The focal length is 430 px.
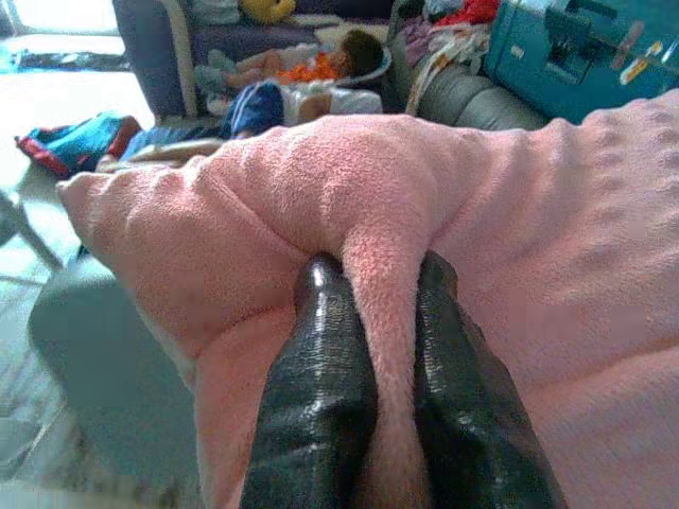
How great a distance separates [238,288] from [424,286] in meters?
0.054

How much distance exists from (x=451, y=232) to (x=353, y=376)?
0.203 feet

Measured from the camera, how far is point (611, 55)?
2.567 feet

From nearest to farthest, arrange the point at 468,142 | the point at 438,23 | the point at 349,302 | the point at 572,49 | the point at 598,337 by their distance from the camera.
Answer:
the point at 349,302 → the point at 598,337 → the point at 468,142 → the point at 572,49 → the point at 438,23

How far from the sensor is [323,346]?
2.45 inches

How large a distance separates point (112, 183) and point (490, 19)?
1.388 m

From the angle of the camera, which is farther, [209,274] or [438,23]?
[438,23]

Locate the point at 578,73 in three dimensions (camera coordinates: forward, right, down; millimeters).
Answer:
(850, 466, -359)

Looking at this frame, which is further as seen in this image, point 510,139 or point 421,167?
point 510,139

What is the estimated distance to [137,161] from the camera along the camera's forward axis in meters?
0.978

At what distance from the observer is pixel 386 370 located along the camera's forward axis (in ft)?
0.201

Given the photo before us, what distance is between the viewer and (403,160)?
9.4cm

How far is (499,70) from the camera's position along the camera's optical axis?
1.070 meters

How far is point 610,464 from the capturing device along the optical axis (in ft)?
0.269

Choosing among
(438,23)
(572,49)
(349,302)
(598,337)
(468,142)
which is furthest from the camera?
(438,23)

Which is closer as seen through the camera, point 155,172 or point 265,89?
point 155,172

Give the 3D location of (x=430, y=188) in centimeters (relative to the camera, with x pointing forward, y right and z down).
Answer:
(9.8, 2.0, -1.5)

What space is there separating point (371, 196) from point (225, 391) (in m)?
0.058

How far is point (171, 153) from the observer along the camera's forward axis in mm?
979

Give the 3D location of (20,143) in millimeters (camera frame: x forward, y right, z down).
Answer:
(1291, -967, -335)

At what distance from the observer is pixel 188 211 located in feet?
0.376

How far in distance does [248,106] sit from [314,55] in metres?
0.616

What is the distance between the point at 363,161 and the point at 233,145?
0.051 metres
